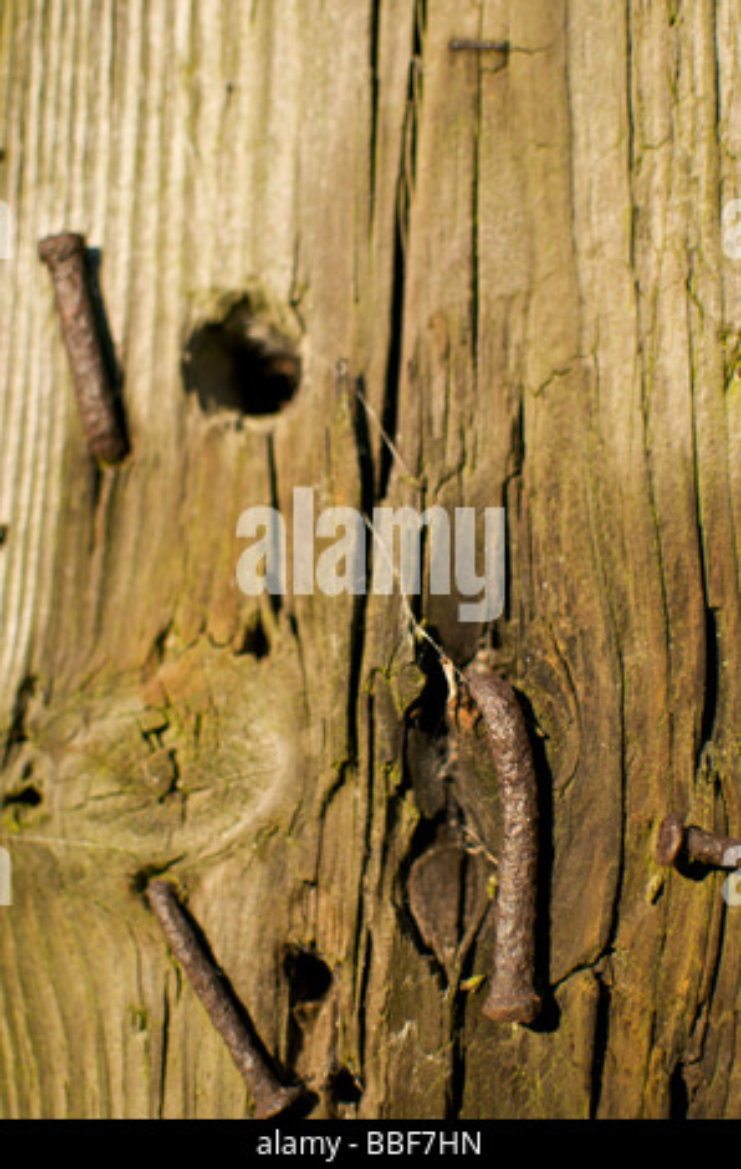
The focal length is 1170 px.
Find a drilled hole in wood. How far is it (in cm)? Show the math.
Pixel: (242, 364)
Edge pixels: (187, 341), (297, 389)
Apparent span = sqrt((297 - 187)**2 + (389 - 341)**2) = 120 px
True span ~ 2.0 cm
Distance = focal length * true span / apparent span = 1170 * 2.0 / 120 = 19.5 cm
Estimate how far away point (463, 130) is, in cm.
18.6
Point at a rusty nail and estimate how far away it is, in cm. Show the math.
Pixel: (513, 851)
Edge pixels: (501, 677), (520, 1021)
Apparent span = sqrt((520 - 501)**2 + (1021 - 677)**2) = 345 px
True span ~ 5.1 cm
Distance = focal length * true span / apparent span = 1170 * 5.1 / 345 = 17.3 cm
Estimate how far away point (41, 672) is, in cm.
19.4
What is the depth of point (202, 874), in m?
0.186
